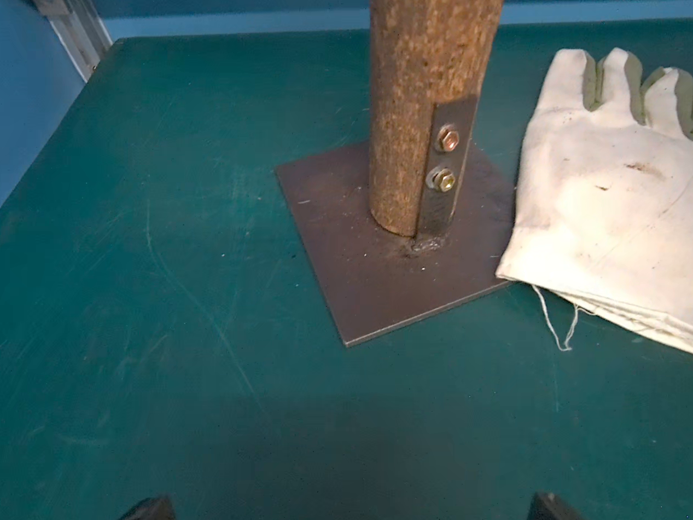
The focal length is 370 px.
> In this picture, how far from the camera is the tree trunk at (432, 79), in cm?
15
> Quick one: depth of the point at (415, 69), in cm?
15
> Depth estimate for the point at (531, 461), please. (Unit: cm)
15
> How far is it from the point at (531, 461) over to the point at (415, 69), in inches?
6
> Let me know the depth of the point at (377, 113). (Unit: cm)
18
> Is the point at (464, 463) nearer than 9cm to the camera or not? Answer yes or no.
No
